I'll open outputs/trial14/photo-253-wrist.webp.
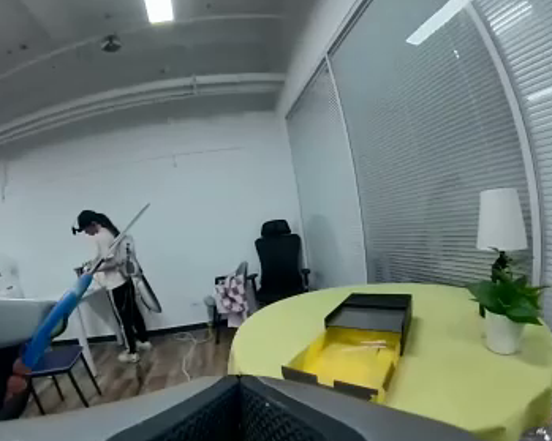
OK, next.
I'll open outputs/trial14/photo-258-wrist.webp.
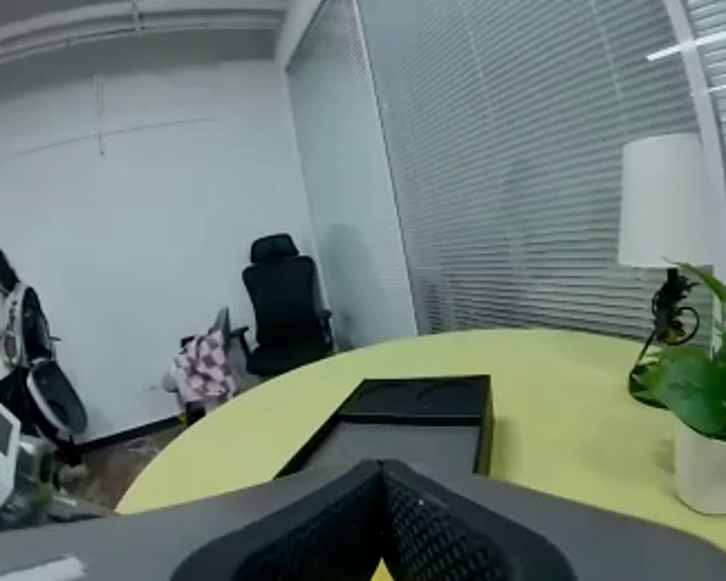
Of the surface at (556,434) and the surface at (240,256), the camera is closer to the surface at (556,434).
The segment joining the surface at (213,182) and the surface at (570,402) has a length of 2.46 m.
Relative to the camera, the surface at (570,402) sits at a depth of 0.47 m.
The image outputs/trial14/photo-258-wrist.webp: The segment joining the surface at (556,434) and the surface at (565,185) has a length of 0.60 m.
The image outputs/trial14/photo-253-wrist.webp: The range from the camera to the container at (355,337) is 0.57 m.
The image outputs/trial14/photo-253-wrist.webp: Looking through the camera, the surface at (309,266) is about 2.65 m away.
